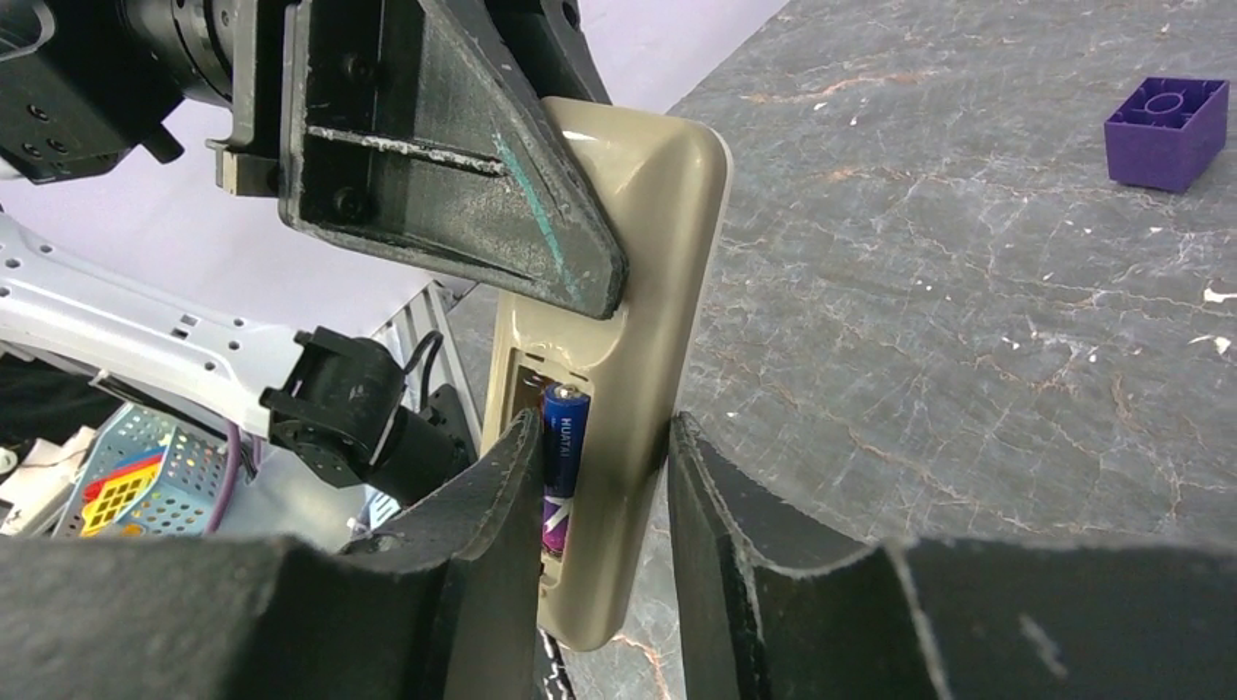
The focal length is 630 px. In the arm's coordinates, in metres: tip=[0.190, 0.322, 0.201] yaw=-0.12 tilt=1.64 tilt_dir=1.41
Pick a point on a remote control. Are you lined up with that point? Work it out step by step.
Remote control: pixel (664, 219)
Where the gripper would land if lowered vertically: (608, 422)
Offset right in the image ~ 0.036 m
Offset up in the image ~ 0.011 m
Image right, in the arm's axes = (cos(yaw), sin(yaw)) = (cos(-0.12), sin(-0.12)) = (0.993, -0.120)
Image up, in the arm's axes = (-sin(yaw), cos(yaw)) = (0.120, 0.993)
Move = offset right * image right + offset up * image up = 0.036 * (0.993, -0.120) + 0.011 * (0.120, 0.993) = (0.037, 0.007) m
New position = tip + move = (0.190, 0.322) + (0.037, 0.007) = (0.227, 0.329) m
Distance to move = sqrt(0.037**2 + 0.007**2) = 0.038 m
Lined up (within 0.02 m)? 0.038 >= 0.02, so no
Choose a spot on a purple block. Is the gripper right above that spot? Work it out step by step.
Purple block: pixel (1163, 131)
Where the gripper would land if lowered vertically: (608, 422)
Offset right in the image ~ 0.200 m
Offset up in the image ~ 0.173 m
Image right, in the arm's axes = (cos(yaw), sin(yaw)) = (cos(-0.12), sin(-0.12)) = (0.993, -0.120)
Image up, in the arm's axes = (-sin(yaw), cos(yaw)) = (0.120, 0.993)
Move = offset right * image right + offset up * image up = 0.200 * (0.993, -0.120) + 0.173 * (0.120, 0.993) = (0.219, 0.148) m
New position = tip + move = (0.190, 0.322) + (0.219, 0.148) = (0.409, 0.470) m
Distance to move = sqrt(0.219**2 + 0.148**2) = 0.264 m
Lined up (within 0.02 m)? 0.264 >= 0.02, so no
